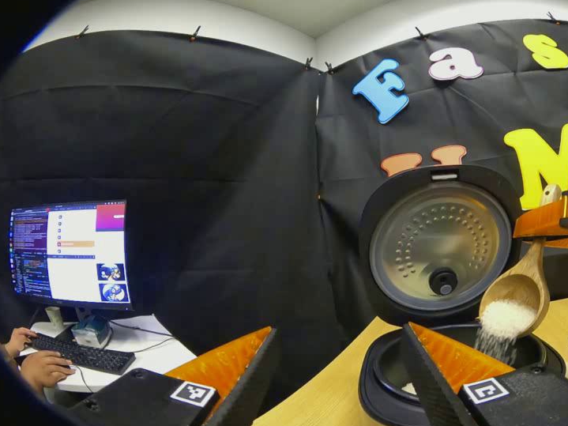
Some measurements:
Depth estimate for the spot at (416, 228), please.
10.8in
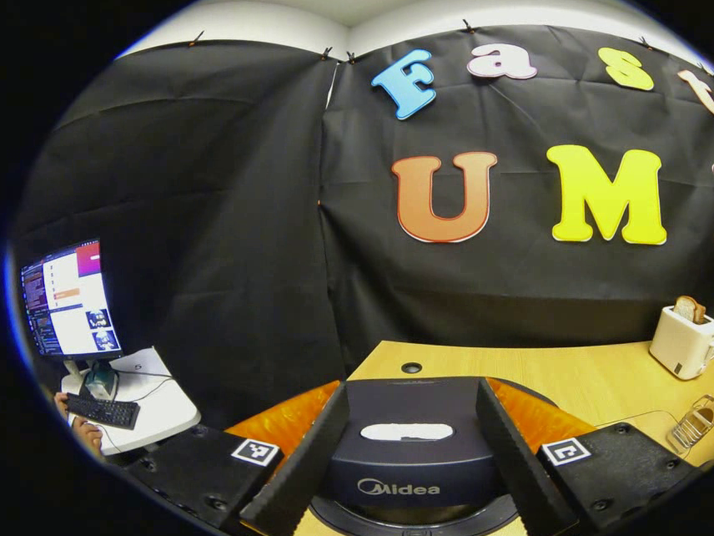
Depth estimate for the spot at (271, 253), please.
32.7in
